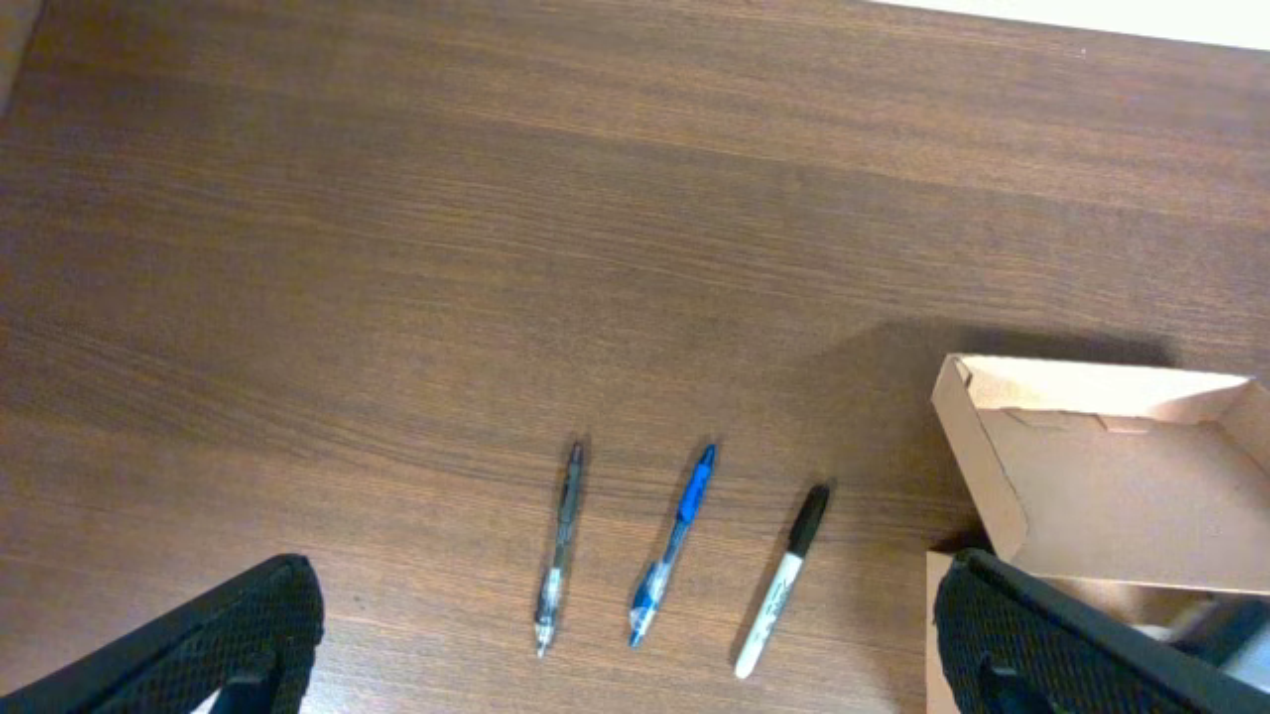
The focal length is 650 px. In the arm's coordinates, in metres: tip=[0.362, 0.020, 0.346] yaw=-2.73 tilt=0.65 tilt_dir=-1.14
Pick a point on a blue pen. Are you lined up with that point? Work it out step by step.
Blue pen: at (649, 592)
Spot straight below the gripper: (640, 504)
Error right in the image ≈ 0.007 m
Error up in the image ≈ -0.057 m
Image right, in the arm's axes = (cos(yaw), sin(yaw)) = (cos(-2.73), sin(-2.73)) = (-0.916, -0.400)
Image up, in the arm's axes = (-sin(yaw), cos(yaw)) = (0.400, -0.916)
Move = error right * image right + error up * image up = 0.007 * (-0.916, -0.400) + (-0.057) * (0.400, -0.916) = (-0.029, 0.049) m
Goal = tip + move = (0.362, 0.020) + (-0.029, 0.049) = (0.333, 0.069) m
Distance to move = sqrt((-0.029)^2 + 0.049^2) = 0.057 m
Lined up (within 0.02 m)? 0.057 >= 0.02, so no
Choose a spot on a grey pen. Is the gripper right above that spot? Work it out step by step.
Grey pen: at (552, 582)
Spot straight below the gripper: (640, 504)
Error right in the image ≈ -0.059 m
Error up in the image ≈ -0.052 m
Image right, in the arm's axes = (cos(yaw), sin(yaw)) = (cos(-2.73), sin(-2.73)) = (-0.916, -0.400)
Image up, in the arm's axes = (-sin(yaw), cos(yaw)) = (0.400, -0.916)
Move = error right * image right + error up * image up = -0.059 * (-0.916, -0.400) + (-0.052) * (0.400, -0.916) = (0.033, 0.071) m
Goal = tip + move = (0.362, 0.020) + (0.033, 0.071) = (0.395, 0.091) m
Distance to move = sqrt(0.033^2 + 0.071^2) = 0.078 m
Lined up (within 0.02 m)? 0.078 >= 0.02, so no
